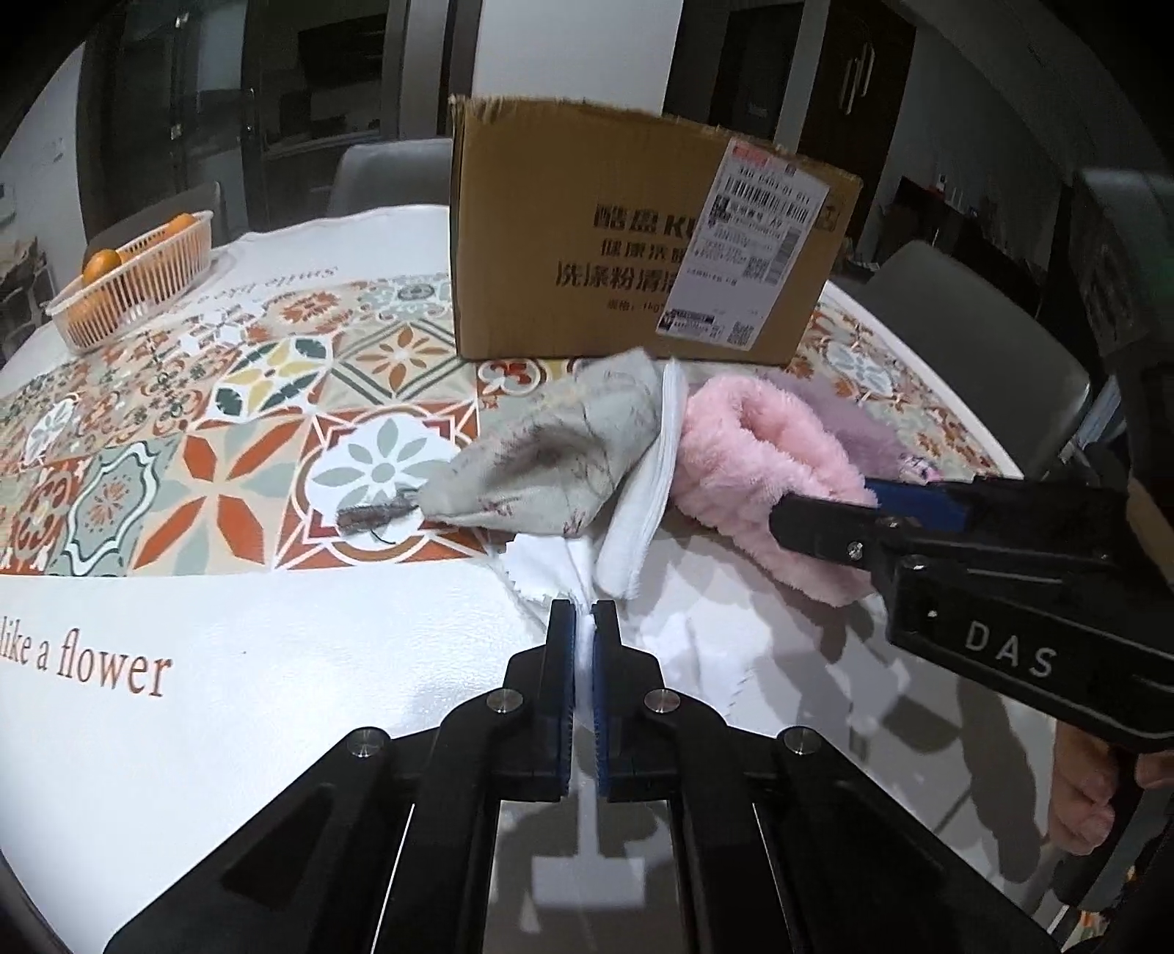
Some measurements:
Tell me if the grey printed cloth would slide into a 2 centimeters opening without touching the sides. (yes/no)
no

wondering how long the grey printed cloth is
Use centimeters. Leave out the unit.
7.3

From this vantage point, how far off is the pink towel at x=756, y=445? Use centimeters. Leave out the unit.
13.0

